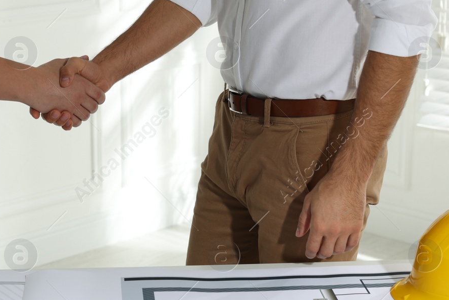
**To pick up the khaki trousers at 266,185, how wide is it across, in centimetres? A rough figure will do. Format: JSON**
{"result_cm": 47}

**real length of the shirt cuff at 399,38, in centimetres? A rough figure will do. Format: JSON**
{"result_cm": 14}

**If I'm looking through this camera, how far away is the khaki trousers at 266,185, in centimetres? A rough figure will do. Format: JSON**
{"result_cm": 281}

